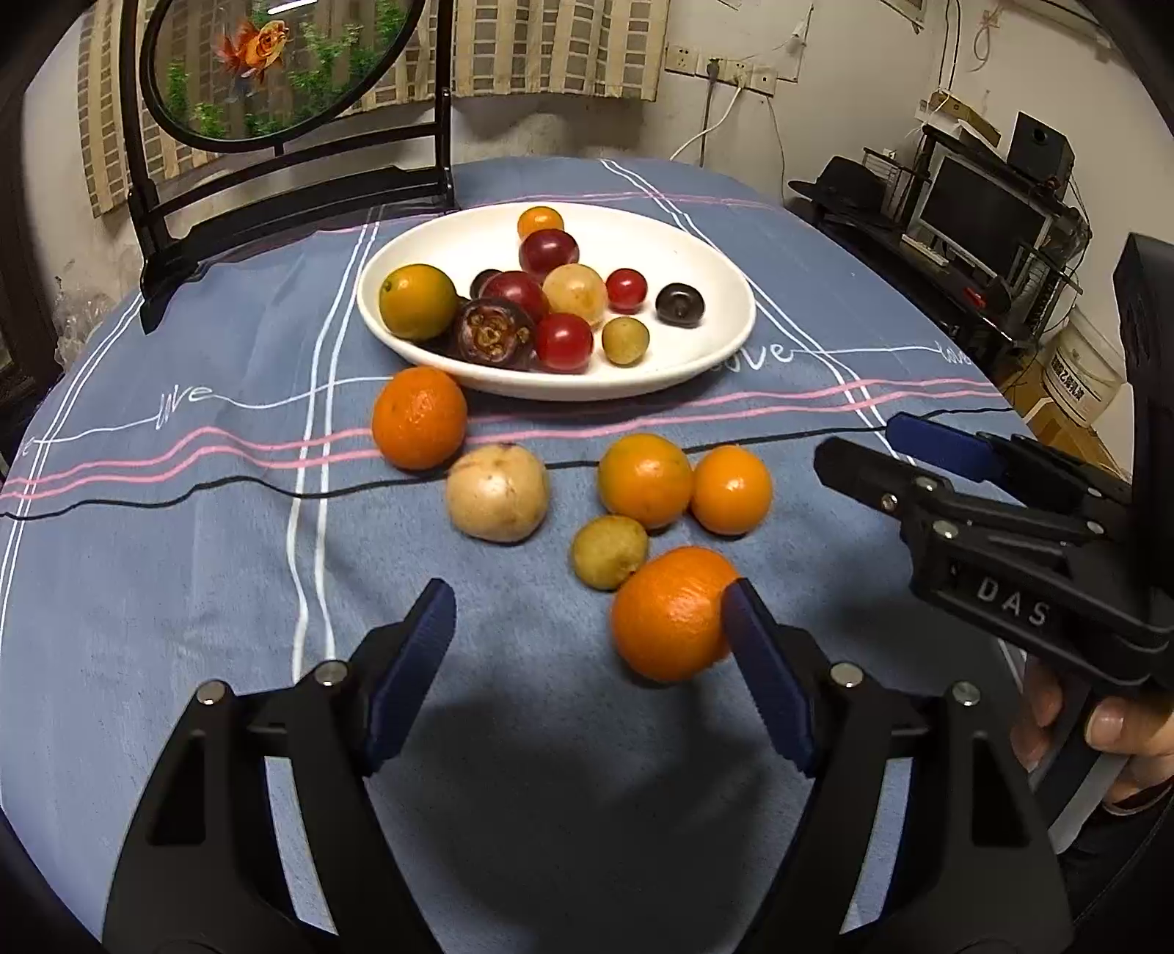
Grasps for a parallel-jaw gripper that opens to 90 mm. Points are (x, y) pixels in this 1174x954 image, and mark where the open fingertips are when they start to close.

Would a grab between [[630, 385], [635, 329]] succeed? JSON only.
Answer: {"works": true}

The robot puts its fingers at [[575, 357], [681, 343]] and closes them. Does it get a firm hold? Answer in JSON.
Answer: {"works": false, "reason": "blocked"}

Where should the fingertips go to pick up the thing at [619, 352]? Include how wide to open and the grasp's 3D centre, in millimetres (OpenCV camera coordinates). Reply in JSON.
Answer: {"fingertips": [[596, 329], [655, 377]], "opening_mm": 51, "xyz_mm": [21, -63, 244]}

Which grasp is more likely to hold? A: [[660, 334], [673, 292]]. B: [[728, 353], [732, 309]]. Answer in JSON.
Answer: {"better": "A", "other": "misses"}

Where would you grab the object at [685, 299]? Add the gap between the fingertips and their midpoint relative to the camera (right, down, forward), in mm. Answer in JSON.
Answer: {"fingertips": [[643, 324], [708, 305]], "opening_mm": 60, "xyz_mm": [59, -97, 275]}

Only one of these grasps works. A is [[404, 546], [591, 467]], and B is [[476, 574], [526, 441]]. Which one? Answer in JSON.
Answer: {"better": "B", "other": "blocked"}

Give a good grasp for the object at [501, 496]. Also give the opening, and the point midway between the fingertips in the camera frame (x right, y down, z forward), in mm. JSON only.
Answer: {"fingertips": [[421, 511], [575, 489]], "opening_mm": 63, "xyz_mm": [-35, 14, 177]}

